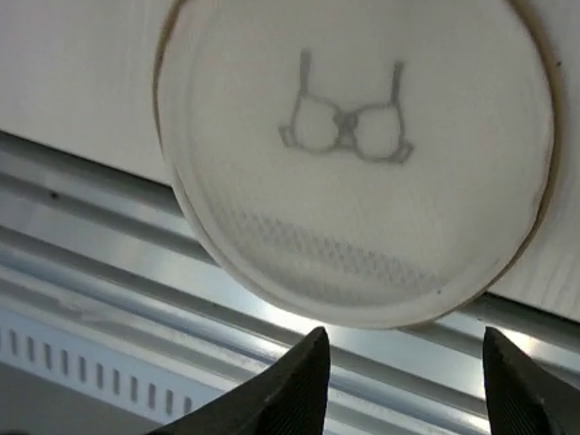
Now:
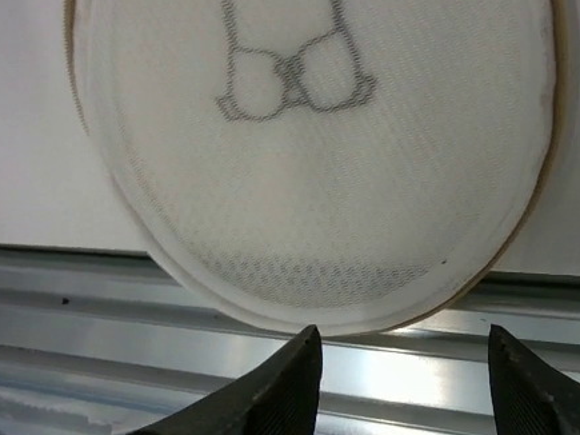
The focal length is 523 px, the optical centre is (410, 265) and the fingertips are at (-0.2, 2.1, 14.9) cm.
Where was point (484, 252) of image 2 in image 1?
[471, 289]
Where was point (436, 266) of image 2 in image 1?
[432, 293]
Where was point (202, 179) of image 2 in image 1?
[251, 182]
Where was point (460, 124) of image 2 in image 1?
[470, 198]
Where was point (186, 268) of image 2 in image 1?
[224, 252]
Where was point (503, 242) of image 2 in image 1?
[486, 284]
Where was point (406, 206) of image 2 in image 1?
[417, 244]
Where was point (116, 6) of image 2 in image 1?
[208, 35]
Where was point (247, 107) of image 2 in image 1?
[303, 140]
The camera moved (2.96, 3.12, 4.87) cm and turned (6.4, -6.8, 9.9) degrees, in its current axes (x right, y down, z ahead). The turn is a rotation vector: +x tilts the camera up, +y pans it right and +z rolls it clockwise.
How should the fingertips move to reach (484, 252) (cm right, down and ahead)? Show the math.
In image 1: (471, 289)
Lens distortion: small
With the camera's turn undone = (471, 289) rotated by (-6.4, 6.8, -9.9) degrees = (544, 332)
Shift in y = 332 - 252 = 80 px
Pixels from centre = 332 - 265 = 67 px
Depth = (focal length * move down - pixels from centre * move ahead) / shift = (523 * 3.12 - 67 * 4.87) / 80 = (1631.76 - 326.29) / 80 = 1305.47 / 80 = 16.3 cm
Right of the camera = (x - centre x) * depth / focal length = (484 - 410) * 16.3 / 523 = 2.3 cm
Down from the camera = (y - centre y) * depth / focal length = (252 - 265) * 16.3 / 523 = -0.4 cm
Offset = (right, down, depth) - fingertips = (2.3, -0.4, 16.3) - (-0.2, 2.1, 14.9) = (2.5, -2.5, 1.4) cm
Is that point where the fingertips would close? no
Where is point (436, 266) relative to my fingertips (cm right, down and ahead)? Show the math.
In image 1: (432, 293)
Lens distortion: small
With the camera's turn undone = (432, 293) rotated by (-6.4, 6.8, -9.9) degrees = (505, 343)
Shift in y = 343 - 266 = 77 px
Pixels from centre = 343 - 265 = 78 px
Depth = (focal length * move down - pixels from centre * move ahead) / shift = (523 * 3.12 - 78 * 4.87) / 77 = (1631.76 - 379.86) / 77 = 1251.9 / 77 = 16.3 cm
Right of the camera = (x - centre x) * depth / focal length = (436 - 410) * 16.3 / 523 = 0.8 cm
Down from the camera = (y - centre y) * depth / focal length = (266 - 265) * 16.3 / 523 = 0.0 cm
Offset = (right, down, depth) - fingertips = (0.8, 0.0, 16.3) - (-0.2, 2.1, 14.9) = (1.0, -2.1, 1.4) cm
Is that point where the fingertips would close? no
